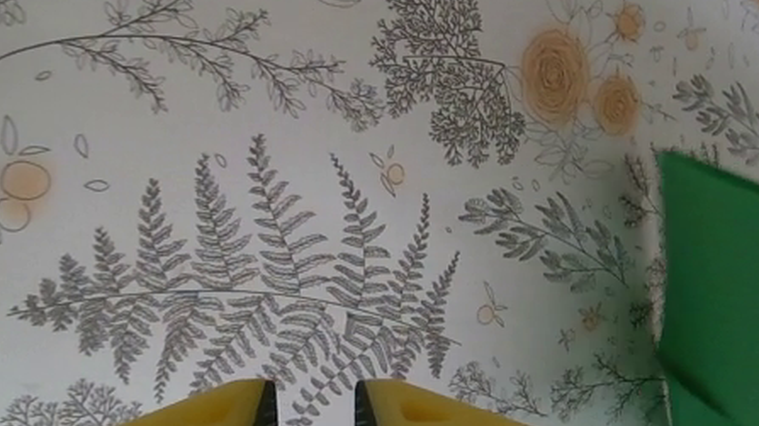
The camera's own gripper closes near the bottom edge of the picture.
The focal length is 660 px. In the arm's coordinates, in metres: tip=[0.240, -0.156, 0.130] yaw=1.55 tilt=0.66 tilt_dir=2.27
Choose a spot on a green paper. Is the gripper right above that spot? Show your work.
Green paper: at (737, 236)
Going straight down, the gripper lands at: (115, 273)
Offset right in the image ≈ 0.212 m
Offset up in the image ≈ -0.001 m
Image right, in the arm's axes = (cos(yaw), sin(yaw)) = (cos(1.55), sin(1.55)) = (0.021, 1.000)
Image up, in the arm's axes = (-sin(yaw), cos(yaw)) = (-1.000, 0.021)
Move = offset right * image right + offset up * image up = 0.212 * (0.021, 1.000) + (-0.001) * (-1.000, 0.021) = (0.005, 0.212) m
New position = tip + move = (0.240, -0.156) + (0.005, 0.212) = (0.245, 0.056) m
Length of the move = sqrt(0.005^2 + 0.212^2) = 0.212 m
Lined up (within 0.02 m)? 0.212 >= 0.02, so no
